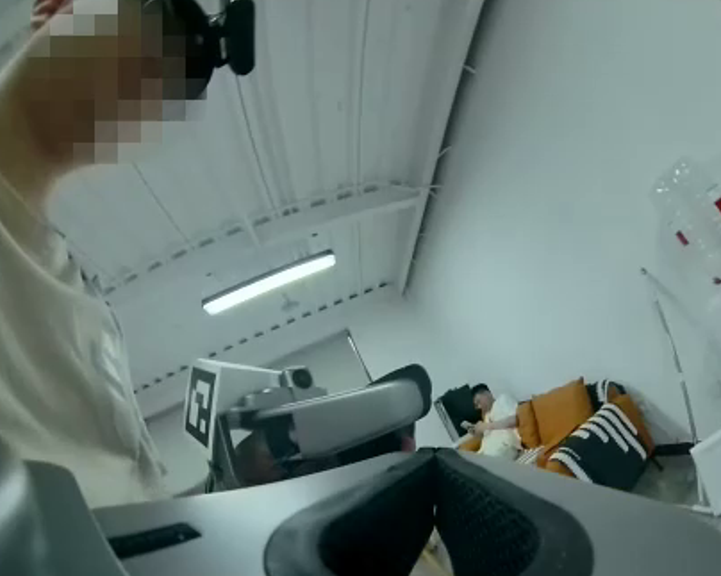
(1) how far away is the surface at [546, 250] from the camera in this shot
Answer in meters.
Solution: Its depth is about 1.40 meters.
(2) Compare the depth of the surface at [579, 143] and the surface at [215, 205]. Which is farther?
Solution: The surface at [215, 205] is farther.
(3) What is the distance between the surface at [304, 138] and the surface at [215, 205], measured point to point in meters?
Solution: They're about 0.81 meters apart.
(4) Which sits in front relative to the camera, the surface at [384, 332] or the surface at [265, 166]?
Solution: The surface at [265, 166] is closest.
(5) depth from camera for the surface at [304, 138]
Answer in meters.
Solution: Approximately 1.82 meters.
(6) What's the length of the vector from the surface at [468, 125] to the surface at [579, 143] in meters?
Solution: Somewhere around 0.92 meters.
(7) How far is the surface at [384, 332] located from the surface at [265, 166] in meters?
Solution: About 2.66 meters, straight-line.
(8) Let me know the depth of the surface at [468, 125]. Answer in meters.
Solution: Looks like 1.73 meters.
